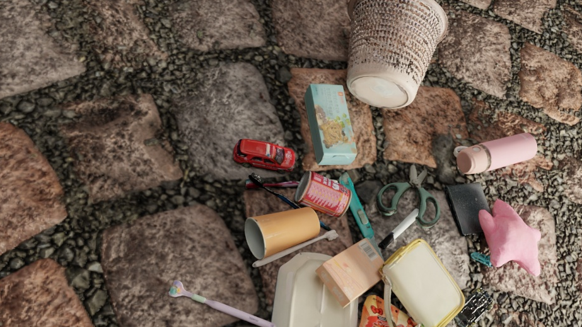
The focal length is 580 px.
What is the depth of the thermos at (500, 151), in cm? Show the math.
Edge pixels: (456, 162), (537, 144)
Actual size across the line of sight ≈ 19.1 cm
Size in the image = √((537 - 456)² + (162 - 144)²) = 83 px
Distance from the camera = focal length × actual size / size in the image = 580 × 19.1 / 83 = 133.5 cm
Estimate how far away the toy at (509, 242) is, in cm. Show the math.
Edge pixels: (480, 210), (537, 276)
Actual size across the line of sight ≈ 18.8 cm
Size in the image = √((537 - 480)² + (276 - 210)²) = 87 px
Distance from the camera = focal length × actual size / size in the image = 580 × 18.8 / 87 = 125.3 cm
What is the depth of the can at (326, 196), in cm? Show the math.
Edge pixels: (298, 184), (349, 204)
Actual size across the line of sight ≈ 10.5 cm
Size in the image = √((349 - 298)² + (204 - 184)²) = 55 px
Distance from the camera = focal length × actual size / size in the image = 580 × 10.5 / 55 = 110.7 cm
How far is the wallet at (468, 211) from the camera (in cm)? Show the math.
Edge pixels: (461, 184), (478, 234)
Actual size across the line of sight ≈ 11.8 cm
Size in the image = √((478 - 461)² + (234 - 184)²) = 53 px
Distance from the camera = focal length × actual size / size in the image = 580 × 11.8 / 53 = 129.1 cm
